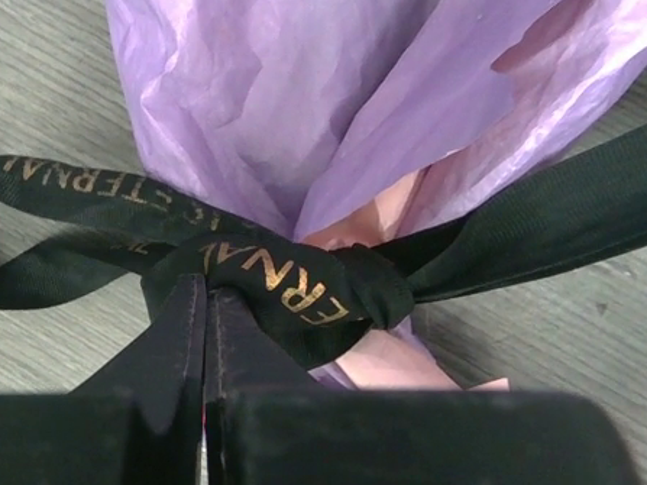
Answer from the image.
What's the range from the camera to the surface at (339, 45)? Tell me briefly. Looking through the camera, the surface at (339, 45) is about 15.8 centimetres away.
What's the range from the camera to the surface at (536, 268)? Tell me briefly. Looking through the camera, the surface at (536, 268) is about 14.8 centimetres away.
What's the range from the camera to the surface at (562, 216)? Tell me briefly. Looking through the camera, the surface at (562, 216) is about 14.3 centimetres away.
